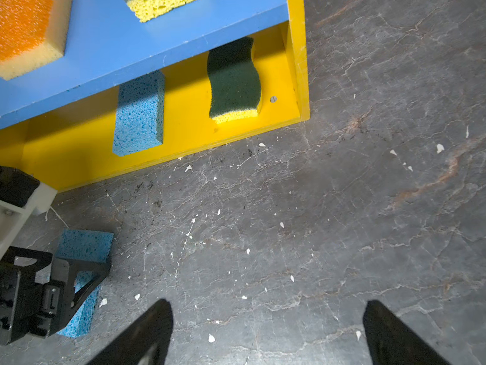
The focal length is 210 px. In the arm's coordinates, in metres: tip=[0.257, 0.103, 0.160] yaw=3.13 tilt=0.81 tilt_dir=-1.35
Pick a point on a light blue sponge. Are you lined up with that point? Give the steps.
Light blue sponge: at (139, 116)
Spot straight below the gripper: (298, 280)
Error right in the image ≈ -0.223 m
Error up in the image ≈ 0.213 m
Image right, in the arm's axes = (cos(yaw), sin(yaw)) = (cos(3.13), sin(3.13)) = (-1.000, 0.012)
Image up, in the arm's axes = (-sin(yaw), cos(yaw)) = (-0.012, -1.000)
Move = error right × image right + error up × image up = -0.223 × (-1.000, 0.012) + 0.213 × (-0.012, -1.000) = (0.220, -0.216) m
Target = tip + move = (0.257, 0.103) + (0.220, -0.216) = (0.477, -0.113) m
Length of the move = √(0.220² + (-0.216)²) = 0.308 m
Lined up (within 0.02 m)? 0.308 ≥ 0.02, so no
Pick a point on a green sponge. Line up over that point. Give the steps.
Green sponge: at (232, 71)
Spot straight below the gripper: (298, 280)
Error right in the image ≈ -0.073 m
Error up in the image ≈ 0.247 m
Image right, in the arm's axes = (cos(yaw), sin(yaw)) = (cos(3.13), sin(3.13)) = (-1.000, 0.012)
Image up, in the arm's axes = (-sin(yaw), cos(yaw)) = (-0.012, -1.000)
Move = error right × image right + error up × image up = -0.073 × (-1.000, 0.012) + 0.247 × (-0.012, -1.000) = (0.070, -0.248) m
Target = tip + move = (0.257, 0.103) + (0.070, -0.248) = (0.327, -0.145) m
Length of the move = √(0.070² + (-0.248)²) = 0.258 m
Lined up already (within 0.02 m)? 0.258 ≥ 0.02, so no
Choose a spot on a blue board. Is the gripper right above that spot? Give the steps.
Blue board: at (118, 48)
Spot straight below the gripper: (298, 280)
Error right in the image ≈ -0.131 m
Error up in the image ≈ 0.181 m
Image right, in the arm's axes = (cos(yaw), sin(yaw)) = (cos(3.13), sin(3.13)) = (-1.000, 0.012)
Image up, in the arm's axes = (-sin(yaw), cos(yaw)) = (-0.012, -1.000)
Move = error right × image right + error up × image up = -0.131 × (-1.000, 0.012) + 0.181 × (-0.012, -1.000) = (0.129, -0.183) m
Target = tip + move = (0.257, 0.103) + (0.129, -0.183) = (0.386, -0.080) m
Length of the move = √(0.129² + (-0.183)²) = 0.224 m
Lined up (within 0.02 m)? 0.224 ≥ 0.02, so no
